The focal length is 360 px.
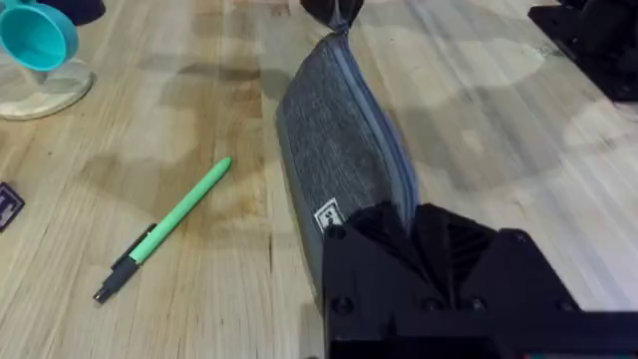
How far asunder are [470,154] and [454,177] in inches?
1.42

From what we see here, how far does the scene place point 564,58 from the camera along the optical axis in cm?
44.9

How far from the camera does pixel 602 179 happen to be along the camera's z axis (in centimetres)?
32.7

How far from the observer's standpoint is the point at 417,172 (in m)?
0.327

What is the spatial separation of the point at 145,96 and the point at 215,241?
20.0 centimetres

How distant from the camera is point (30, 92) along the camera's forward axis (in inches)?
14.43

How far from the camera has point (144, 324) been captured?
0.780 ft

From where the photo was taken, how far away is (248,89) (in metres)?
0.394

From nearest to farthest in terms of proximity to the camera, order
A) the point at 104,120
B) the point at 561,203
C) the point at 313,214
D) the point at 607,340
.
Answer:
the point at 607,340
the point at 313,214
the point at 561,203
the point at 104,120

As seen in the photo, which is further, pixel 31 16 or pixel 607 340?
pixel 31 16

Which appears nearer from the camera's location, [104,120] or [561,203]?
[561,203]

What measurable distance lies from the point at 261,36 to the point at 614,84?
412 millimetres

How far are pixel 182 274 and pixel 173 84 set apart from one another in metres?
0.228

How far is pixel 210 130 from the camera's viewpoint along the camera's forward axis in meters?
0.353

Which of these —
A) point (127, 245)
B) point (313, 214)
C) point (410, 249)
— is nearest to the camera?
point (410, 249)

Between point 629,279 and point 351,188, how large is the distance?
0.230 meters

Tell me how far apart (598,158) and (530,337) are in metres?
0.343

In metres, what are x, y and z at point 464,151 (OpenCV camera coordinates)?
(0.140, -0.030, 0.345)

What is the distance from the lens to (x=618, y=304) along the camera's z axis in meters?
0.256

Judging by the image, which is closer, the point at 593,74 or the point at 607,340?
the point at 607,340

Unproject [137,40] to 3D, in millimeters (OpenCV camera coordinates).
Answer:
(-221, -176, 448)

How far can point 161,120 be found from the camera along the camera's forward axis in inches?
14.15

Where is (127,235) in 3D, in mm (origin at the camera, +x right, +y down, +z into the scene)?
(-145, 40, 278)
